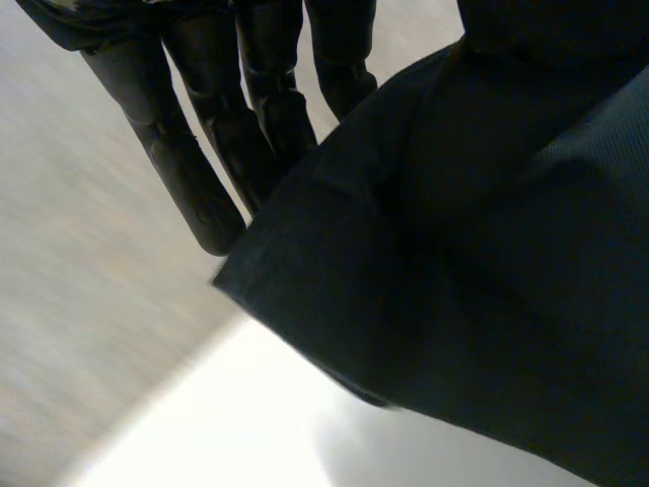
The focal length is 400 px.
Measured in 3D, the distance from the spot at pixel (218, 384) to the spot at pixel (33, 314) is 23.2 centimeters.
From the viewpoint of this photo, the spot at pixel (134, 144) is 45.6 centimeters away.
Of the two, the spot at pixel (218, 375) and the spot at pixel (219, 332), the farther is the spot at pixel (219, 332).
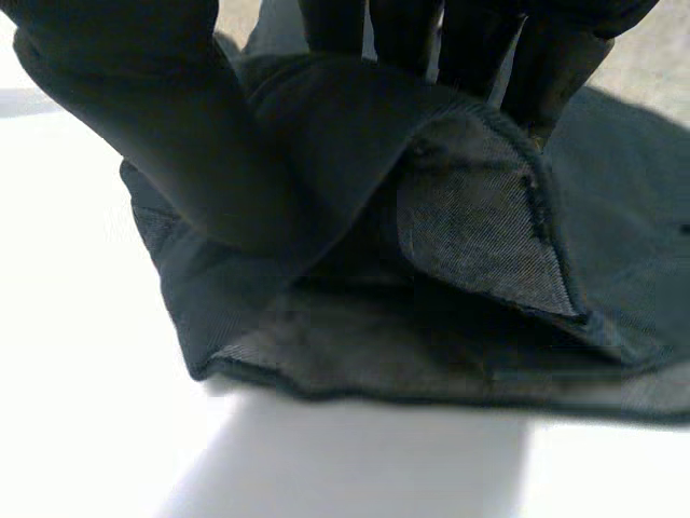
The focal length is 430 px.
Measured in 3D, the distance from the spot at pixel (625, 62) to the spot at pixel (653, 81) is 4.2 centimeters.
From the viewpoint of this photo, the spot at pixel (625, 62) is 53.9 centimeters away.
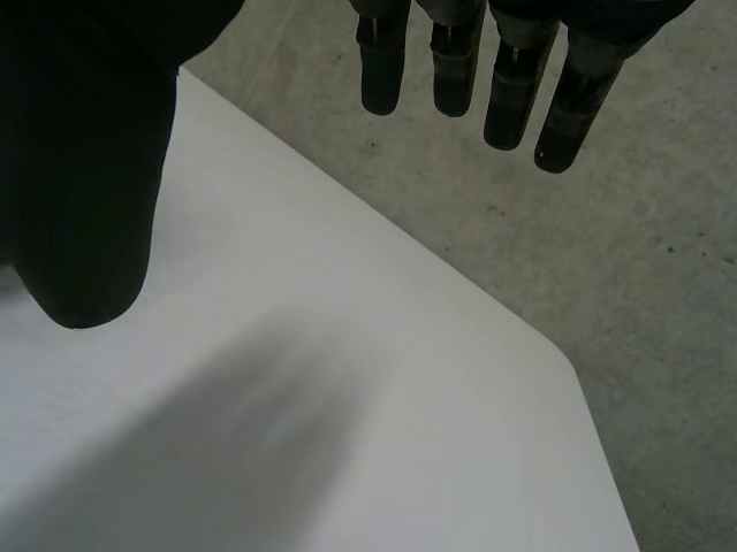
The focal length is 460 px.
Measured in 3D, the distance from the spot at pixel (311, 208) to the spot at pixel (709, 169) is 52.3 centimeters.
From the viewpoint of this photo, the spot at pixel (268, 204) is 50.9 centimeters away.
